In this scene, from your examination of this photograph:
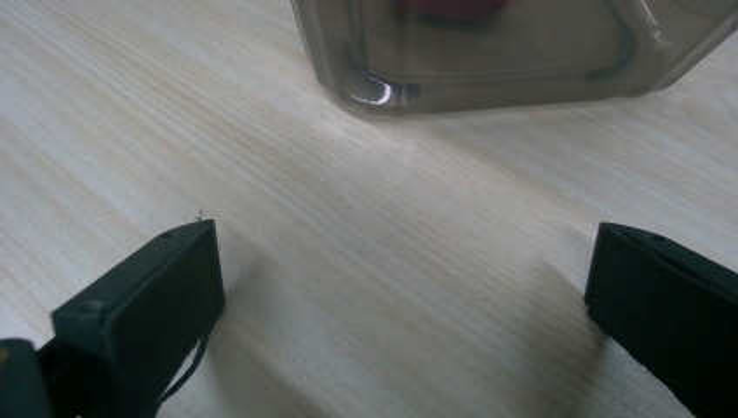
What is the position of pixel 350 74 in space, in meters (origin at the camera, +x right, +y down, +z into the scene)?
(-0.006, -0.046, 0.128)

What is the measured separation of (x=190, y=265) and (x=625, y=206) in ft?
0.375

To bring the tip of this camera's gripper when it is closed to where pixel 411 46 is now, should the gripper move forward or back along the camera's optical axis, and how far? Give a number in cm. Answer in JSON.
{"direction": "forward", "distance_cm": 2.3}

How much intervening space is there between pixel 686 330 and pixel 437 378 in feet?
0.160

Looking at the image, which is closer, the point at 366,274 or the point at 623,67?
the point at 366,274

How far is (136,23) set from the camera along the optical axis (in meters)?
0.144

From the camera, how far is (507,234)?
0.343 ft

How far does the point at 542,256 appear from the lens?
0.102m

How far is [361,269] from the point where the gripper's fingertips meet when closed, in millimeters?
19

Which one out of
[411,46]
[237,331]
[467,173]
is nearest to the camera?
[237,331]

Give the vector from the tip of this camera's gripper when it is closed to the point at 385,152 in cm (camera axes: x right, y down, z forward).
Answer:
(-0.4, -2.4, 0.4)

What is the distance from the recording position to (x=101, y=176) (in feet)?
0.370

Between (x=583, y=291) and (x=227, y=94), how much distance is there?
4.85 inches

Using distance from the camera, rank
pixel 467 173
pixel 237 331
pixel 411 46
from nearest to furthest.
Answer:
pixel 237 331 → pixel 467 173 → pixel 411 46

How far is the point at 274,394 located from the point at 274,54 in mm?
111

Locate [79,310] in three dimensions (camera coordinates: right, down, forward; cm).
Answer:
(-3.8, 1.3, 5.0)

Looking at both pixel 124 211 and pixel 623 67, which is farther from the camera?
pixel 623 67

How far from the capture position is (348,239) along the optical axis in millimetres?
104

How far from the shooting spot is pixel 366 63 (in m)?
0.131

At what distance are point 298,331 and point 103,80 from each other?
0.368 ft

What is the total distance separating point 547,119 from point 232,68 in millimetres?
109

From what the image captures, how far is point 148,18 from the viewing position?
0.476ft

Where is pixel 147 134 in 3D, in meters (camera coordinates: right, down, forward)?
(-0.070, -0.023, 0.120)

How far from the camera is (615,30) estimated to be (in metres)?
0.139

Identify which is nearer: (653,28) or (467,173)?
(467,173)

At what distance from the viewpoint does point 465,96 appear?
125mm

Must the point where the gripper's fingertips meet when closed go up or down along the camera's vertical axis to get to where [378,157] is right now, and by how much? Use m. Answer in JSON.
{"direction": "up", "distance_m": 0.022}
